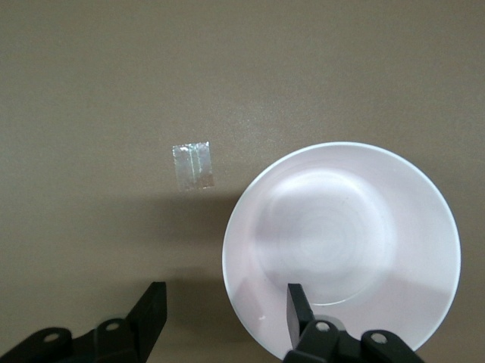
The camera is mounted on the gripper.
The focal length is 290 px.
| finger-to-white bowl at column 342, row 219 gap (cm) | 9 |
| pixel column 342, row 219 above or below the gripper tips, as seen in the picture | above |
